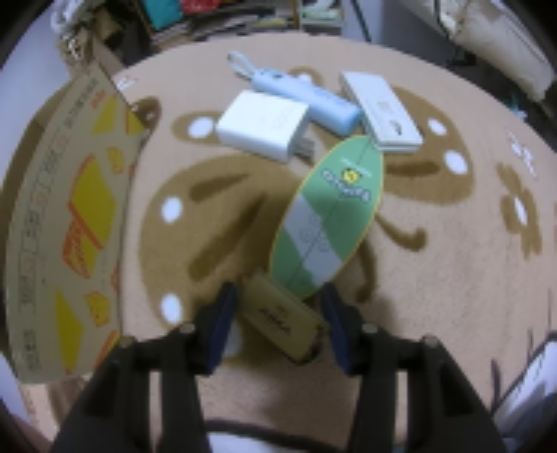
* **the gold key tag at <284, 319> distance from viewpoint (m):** 0.10
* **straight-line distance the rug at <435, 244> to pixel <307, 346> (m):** 0.12
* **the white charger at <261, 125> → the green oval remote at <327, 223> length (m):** 0.09
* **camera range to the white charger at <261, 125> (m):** 0.15
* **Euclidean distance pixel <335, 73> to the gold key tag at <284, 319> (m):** 0.25
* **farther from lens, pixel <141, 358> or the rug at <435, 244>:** rug at <435, 244>
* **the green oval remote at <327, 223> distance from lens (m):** 0.14
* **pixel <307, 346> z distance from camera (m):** 0.10
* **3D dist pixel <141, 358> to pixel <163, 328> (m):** 0.08
